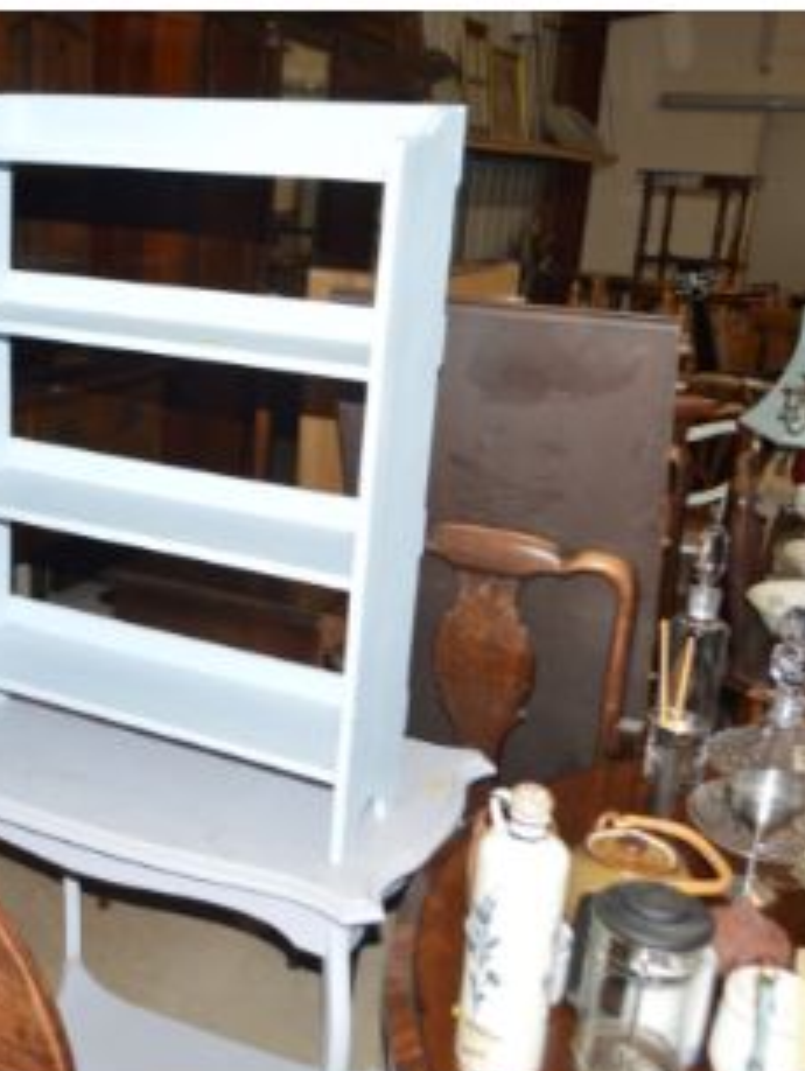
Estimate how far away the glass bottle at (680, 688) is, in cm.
140.5
